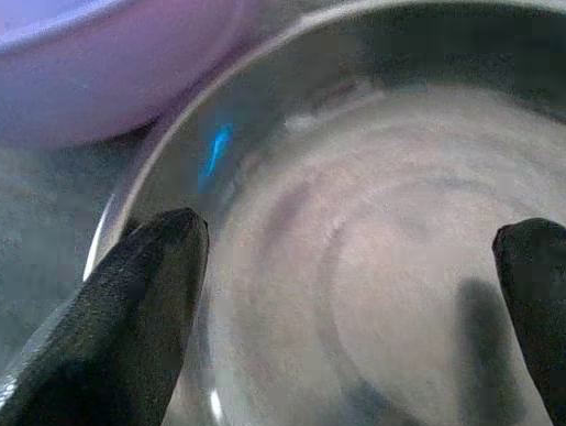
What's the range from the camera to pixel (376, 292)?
Roughly 0.115 m.
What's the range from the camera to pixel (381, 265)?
Roughly 0.118 m.
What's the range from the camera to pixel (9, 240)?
Roughly 0.143 m.
